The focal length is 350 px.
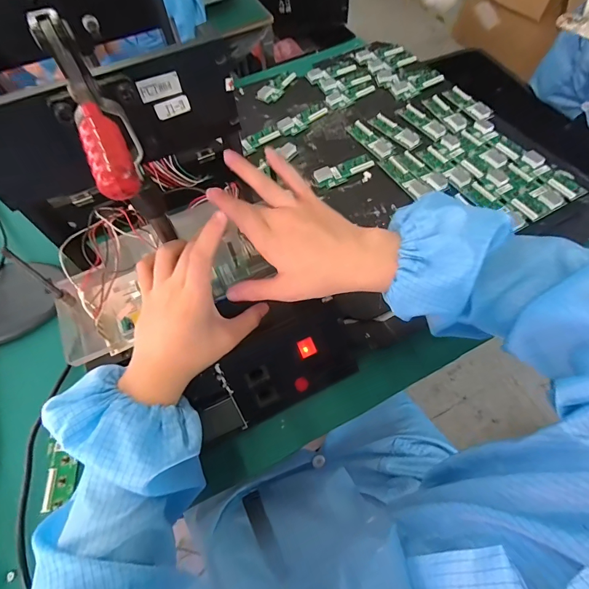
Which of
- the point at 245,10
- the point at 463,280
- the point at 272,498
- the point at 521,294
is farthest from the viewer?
the point at 245,10

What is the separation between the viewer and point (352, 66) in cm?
69.7

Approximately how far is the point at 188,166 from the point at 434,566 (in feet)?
1.690

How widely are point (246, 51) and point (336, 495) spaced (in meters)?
1.260

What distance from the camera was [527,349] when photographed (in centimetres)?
30.2

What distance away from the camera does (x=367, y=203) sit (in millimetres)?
529

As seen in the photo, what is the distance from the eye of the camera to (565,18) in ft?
1.678

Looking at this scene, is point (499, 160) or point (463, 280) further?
point (499, 160)

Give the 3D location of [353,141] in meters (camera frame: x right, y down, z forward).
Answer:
(0.099, -0.259, 0.596)

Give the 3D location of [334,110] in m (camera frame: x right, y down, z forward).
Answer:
(0.072, -0.332, 0.637)

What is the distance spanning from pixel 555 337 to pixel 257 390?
10.89 inches

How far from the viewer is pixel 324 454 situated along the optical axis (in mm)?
567

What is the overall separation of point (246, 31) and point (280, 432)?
1209mm

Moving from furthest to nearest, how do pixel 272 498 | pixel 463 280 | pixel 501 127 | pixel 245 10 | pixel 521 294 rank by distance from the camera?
pixel 245 10, pixel 501 127, pixel 272 498, pixel 521 294, pixel 463 280

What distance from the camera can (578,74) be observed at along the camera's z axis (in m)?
0.765

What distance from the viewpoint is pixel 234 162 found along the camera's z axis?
12.11 inches

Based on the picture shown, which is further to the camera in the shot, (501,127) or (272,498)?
(501,127)

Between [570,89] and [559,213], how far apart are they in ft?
1.767

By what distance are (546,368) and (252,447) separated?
294 millimetres

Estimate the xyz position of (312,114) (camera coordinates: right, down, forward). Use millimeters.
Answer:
(33, -322, 631)

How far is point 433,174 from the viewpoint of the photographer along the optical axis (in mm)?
535

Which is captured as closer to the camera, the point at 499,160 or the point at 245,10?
the point at 499,160

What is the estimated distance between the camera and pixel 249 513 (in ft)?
1.665
